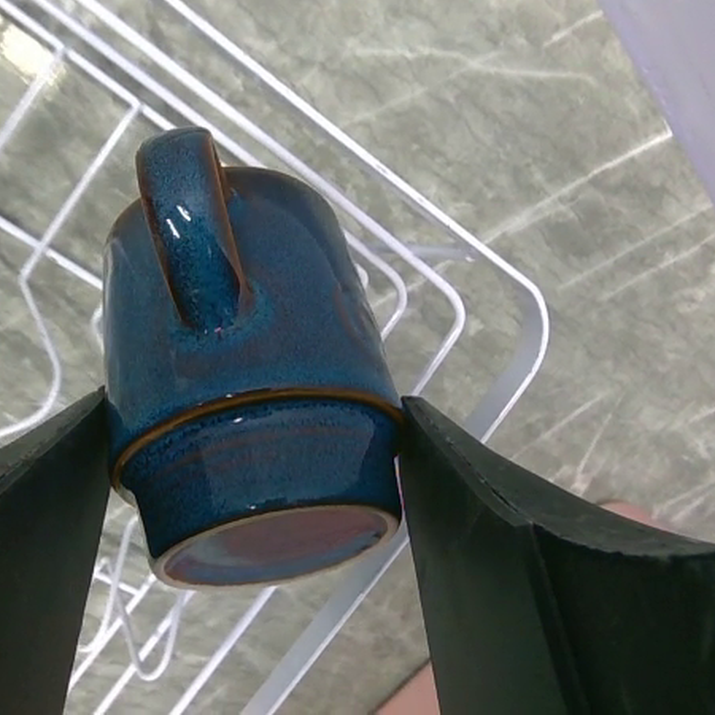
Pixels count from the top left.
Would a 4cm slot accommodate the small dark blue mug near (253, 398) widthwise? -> no
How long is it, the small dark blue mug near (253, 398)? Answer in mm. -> approx. 92mm
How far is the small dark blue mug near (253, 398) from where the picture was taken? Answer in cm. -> approx. 10.9cm
